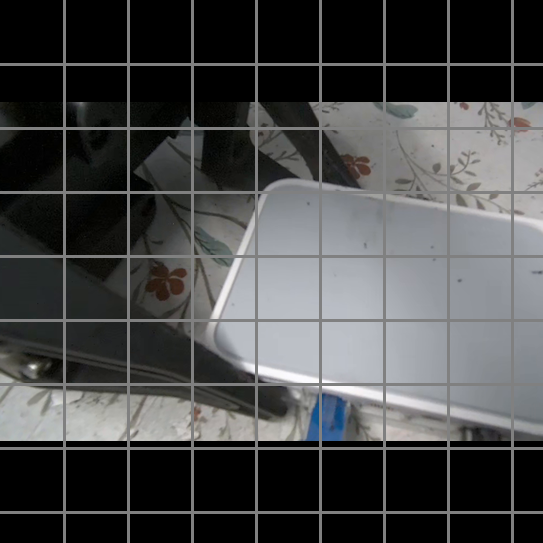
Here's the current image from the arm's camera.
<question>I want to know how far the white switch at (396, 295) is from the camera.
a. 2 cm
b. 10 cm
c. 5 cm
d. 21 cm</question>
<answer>b. 10 cm</answer>
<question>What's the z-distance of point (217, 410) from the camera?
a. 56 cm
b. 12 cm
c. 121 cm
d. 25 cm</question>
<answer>b. 12 cm</answer>
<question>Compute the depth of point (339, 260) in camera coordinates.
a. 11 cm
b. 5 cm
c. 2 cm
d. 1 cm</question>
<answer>a. 11 cm</answer>
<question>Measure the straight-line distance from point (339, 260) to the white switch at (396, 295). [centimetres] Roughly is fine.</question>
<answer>2 cm.</answer>
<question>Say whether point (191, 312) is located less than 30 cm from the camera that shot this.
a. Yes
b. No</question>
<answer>a. Yes</answer>
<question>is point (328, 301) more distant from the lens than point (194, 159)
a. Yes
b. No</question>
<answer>b. No</answer>
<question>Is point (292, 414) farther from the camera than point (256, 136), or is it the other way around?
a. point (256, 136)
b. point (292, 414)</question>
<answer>a. point (256, 136)</answer>
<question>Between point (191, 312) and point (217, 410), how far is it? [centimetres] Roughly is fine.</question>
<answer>4 cm.</answer>
